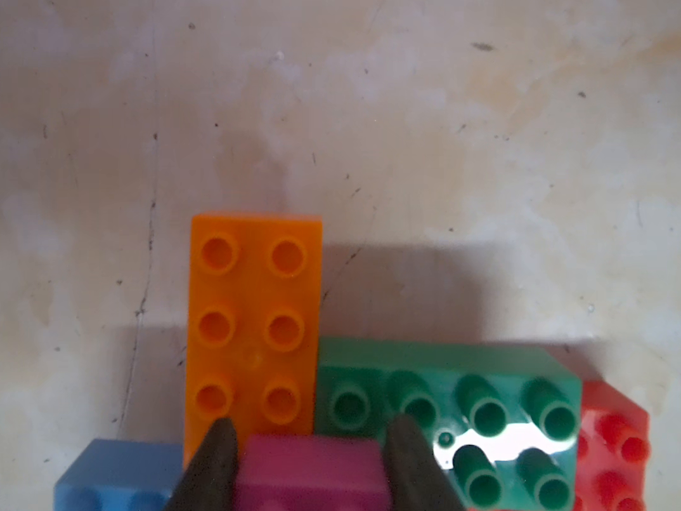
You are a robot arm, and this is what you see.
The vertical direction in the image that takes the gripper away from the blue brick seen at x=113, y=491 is up.
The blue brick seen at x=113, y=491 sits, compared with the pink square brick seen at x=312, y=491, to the left in the photo.
